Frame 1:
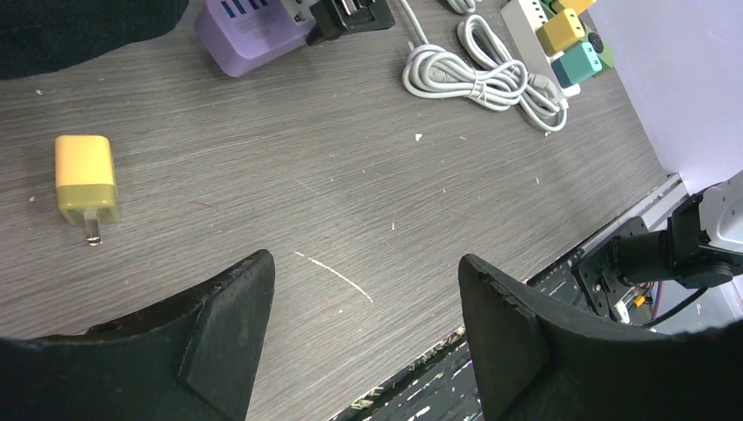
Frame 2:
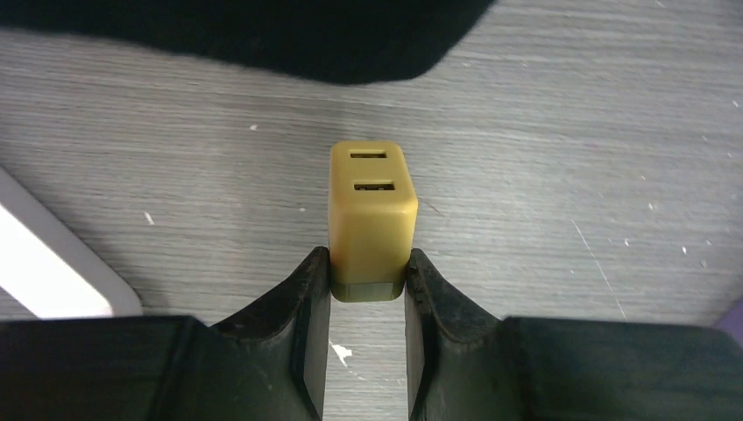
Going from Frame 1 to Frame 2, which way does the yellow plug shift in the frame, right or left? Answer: right
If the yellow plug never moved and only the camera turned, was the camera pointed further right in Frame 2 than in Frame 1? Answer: no
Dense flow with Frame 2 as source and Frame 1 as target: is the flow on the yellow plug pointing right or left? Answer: left
